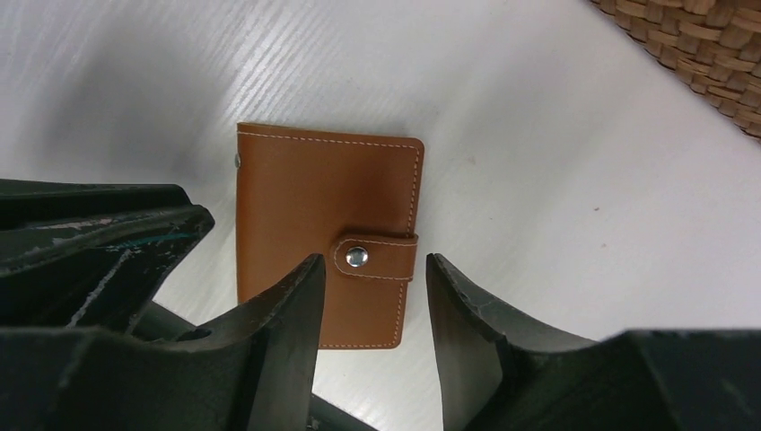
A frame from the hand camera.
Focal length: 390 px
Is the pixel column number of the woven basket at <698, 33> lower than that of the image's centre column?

no

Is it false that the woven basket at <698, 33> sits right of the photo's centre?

no

